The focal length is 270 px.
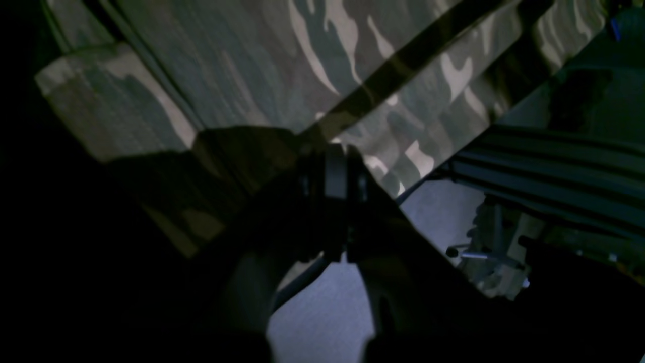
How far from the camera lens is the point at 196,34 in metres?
0.112

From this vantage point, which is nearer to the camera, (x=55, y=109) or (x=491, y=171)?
(x=55, y=109)

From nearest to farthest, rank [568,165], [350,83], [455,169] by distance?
1. [350,83]
2. [568,165]
3. [455,169]

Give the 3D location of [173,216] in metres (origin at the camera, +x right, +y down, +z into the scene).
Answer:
(-0.066, 0.014, 0.117)

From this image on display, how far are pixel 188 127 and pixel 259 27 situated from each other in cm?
5.5

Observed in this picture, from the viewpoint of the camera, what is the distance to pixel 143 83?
10.1cm

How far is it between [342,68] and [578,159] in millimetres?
236

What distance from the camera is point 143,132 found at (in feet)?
0.344

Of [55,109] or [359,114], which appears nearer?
[55,109]

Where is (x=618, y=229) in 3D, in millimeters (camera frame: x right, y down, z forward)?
(244, 38, 225)

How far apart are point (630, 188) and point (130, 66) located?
0.329 meters

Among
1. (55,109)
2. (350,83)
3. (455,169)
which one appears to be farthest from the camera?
(455,169)

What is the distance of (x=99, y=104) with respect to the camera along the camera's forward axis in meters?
0.095

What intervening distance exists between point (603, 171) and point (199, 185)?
30.4 centimetres

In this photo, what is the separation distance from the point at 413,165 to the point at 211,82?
0.410 ft

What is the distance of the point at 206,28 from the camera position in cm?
11.4

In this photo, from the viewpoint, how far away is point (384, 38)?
6.24 inches

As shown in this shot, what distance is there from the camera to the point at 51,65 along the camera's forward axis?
8.6cm

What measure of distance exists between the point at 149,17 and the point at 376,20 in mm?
111

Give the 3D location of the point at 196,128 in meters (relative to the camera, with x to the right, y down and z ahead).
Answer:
(-0.057, -0.024, 0.118)

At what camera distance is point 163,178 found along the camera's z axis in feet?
0.367

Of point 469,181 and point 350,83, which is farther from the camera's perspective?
point 469,181

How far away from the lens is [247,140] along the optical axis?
0.441 ft
